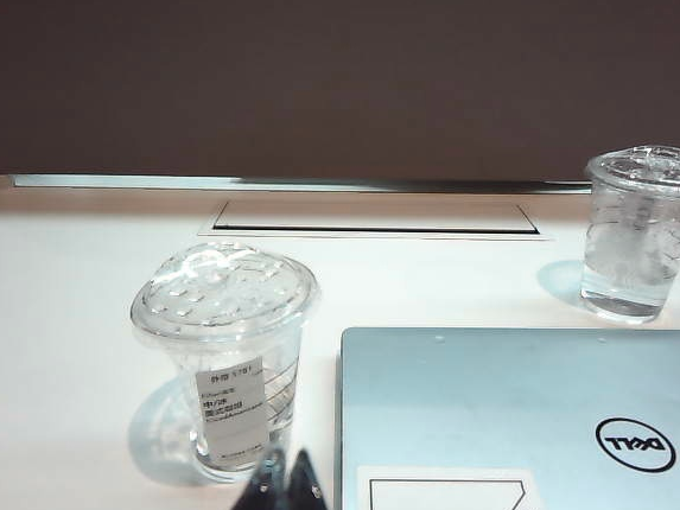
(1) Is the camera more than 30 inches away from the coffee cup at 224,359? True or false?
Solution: False
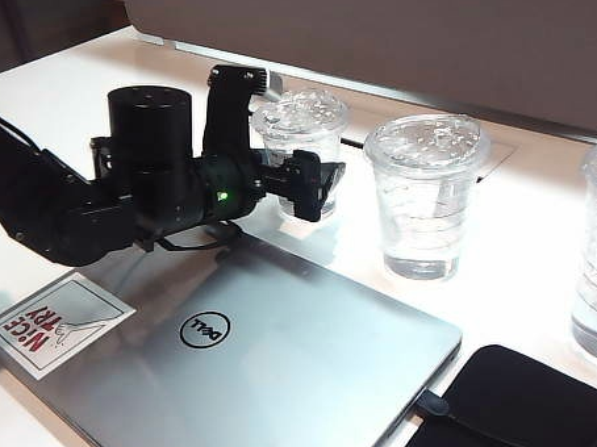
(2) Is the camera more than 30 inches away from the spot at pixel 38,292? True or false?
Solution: False
